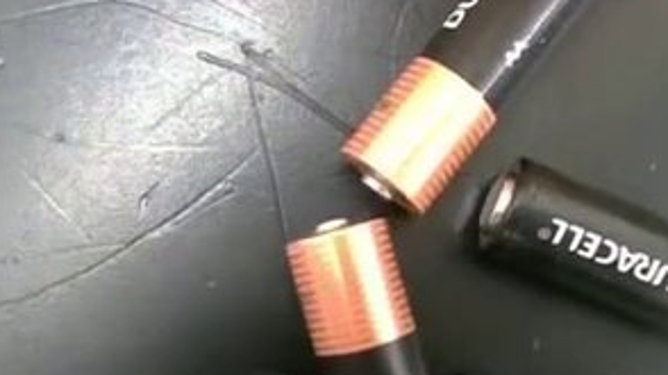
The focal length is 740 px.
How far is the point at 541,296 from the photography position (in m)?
0.111

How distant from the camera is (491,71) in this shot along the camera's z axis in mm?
103

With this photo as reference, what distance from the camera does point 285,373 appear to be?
4.31 inches

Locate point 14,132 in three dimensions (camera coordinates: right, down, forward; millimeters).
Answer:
(-47, -8, 109)

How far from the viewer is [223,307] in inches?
4.31

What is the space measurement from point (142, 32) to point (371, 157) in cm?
3.9

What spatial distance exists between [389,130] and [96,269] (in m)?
0.048

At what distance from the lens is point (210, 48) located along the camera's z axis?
0.111 metres

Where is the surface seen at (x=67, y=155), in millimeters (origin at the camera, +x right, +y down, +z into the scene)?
(-40, -5, 109)

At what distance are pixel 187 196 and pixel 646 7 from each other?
0.073 metres

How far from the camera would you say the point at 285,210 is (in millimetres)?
111

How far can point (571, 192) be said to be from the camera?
10.4 centimetres

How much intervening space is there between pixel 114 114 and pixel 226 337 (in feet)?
0.122

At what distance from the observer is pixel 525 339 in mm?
110

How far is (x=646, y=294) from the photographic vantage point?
10.2cm

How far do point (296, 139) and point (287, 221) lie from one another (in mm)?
12

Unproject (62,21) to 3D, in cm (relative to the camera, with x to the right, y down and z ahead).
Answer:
(-4.0, -2.4, 11.0)
